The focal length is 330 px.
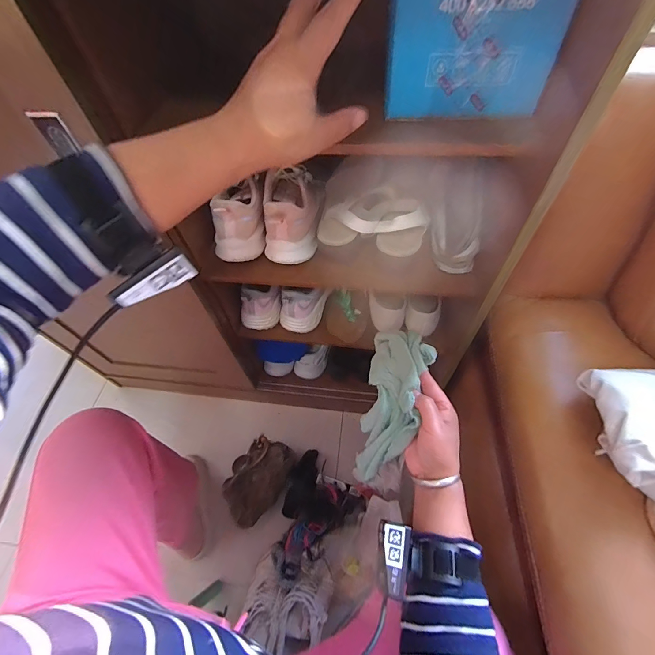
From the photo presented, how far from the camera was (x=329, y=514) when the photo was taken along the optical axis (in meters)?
0.781

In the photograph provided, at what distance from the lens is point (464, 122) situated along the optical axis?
1.303 ft

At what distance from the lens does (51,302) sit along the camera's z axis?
0.795ft

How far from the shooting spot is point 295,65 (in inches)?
9.99

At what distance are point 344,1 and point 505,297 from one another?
1.561 feet

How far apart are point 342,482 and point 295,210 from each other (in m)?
0.667

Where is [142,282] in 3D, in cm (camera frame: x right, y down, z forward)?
(-15.6, -3.8, 27.7)

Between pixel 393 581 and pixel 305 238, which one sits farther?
pixel 305 238

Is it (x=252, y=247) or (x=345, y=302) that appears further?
(x=345, y=302)

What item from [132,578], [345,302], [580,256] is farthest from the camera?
[345,302]

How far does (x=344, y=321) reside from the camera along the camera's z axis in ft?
2.502

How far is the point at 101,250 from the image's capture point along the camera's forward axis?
0.792 feet

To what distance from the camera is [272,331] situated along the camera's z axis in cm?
78.3

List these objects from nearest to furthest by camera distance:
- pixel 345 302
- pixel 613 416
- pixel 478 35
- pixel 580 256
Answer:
pixel 478 35
pixel 613 416
pixel 580 256
pixel 345 302

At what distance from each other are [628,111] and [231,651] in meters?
0.743

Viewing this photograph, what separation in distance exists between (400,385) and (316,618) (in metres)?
0.572

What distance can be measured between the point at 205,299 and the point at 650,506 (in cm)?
69.8

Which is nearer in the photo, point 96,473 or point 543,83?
point 543,83

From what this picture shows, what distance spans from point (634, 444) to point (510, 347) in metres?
0.214

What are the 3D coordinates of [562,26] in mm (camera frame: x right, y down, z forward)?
(216, -277, 302)

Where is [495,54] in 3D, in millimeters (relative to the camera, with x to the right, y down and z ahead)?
(167, -271, 326)

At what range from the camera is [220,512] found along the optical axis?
2.798 feet

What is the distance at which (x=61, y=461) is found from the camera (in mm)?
481
